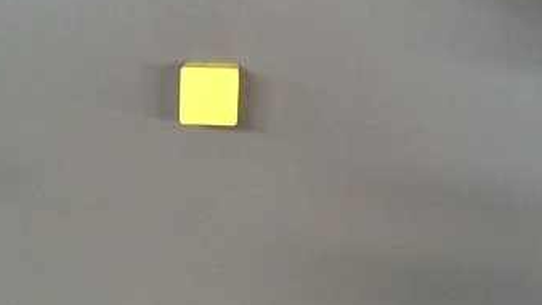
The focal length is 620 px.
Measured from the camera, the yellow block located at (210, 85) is 52.9 centimetres away.
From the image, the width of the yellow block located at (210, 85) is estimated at 4.9 centimetres.
